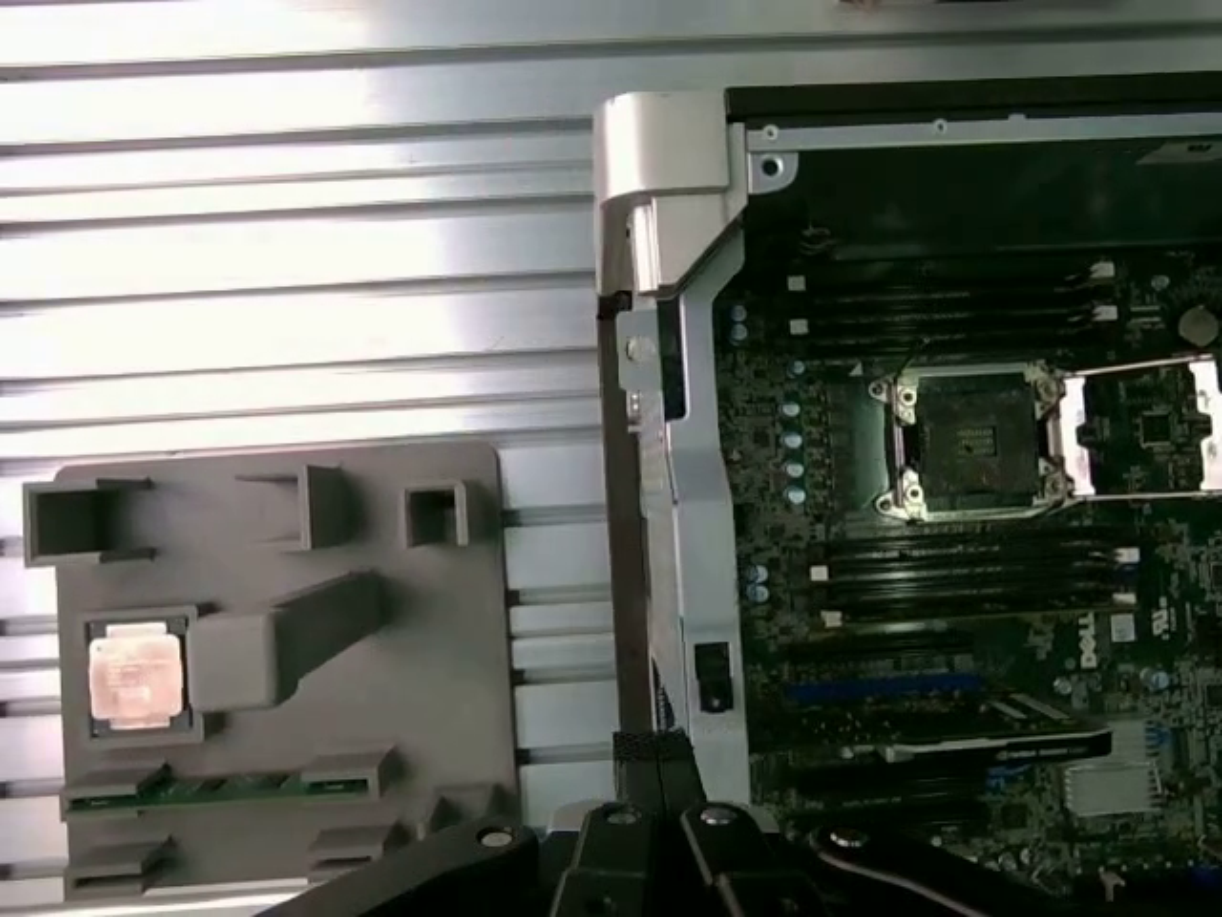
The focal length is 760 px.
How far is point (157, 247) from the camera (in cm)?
38.3
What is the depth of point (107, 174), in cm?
38.3
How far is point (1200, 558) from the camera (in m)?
0.369
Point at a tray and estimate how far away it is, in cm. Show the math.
Location: (380, 667)
Endpoints: (62, 684), (510, 654)
Apparent size = sqrt((510 - 62)^2 + (684 - 654)^2) = 449 px
Actual size: about 22.0 cm
Distance from the camera = focal length * actual size / apparent size = 760 * 22.0 / 449 = 37.2 cm
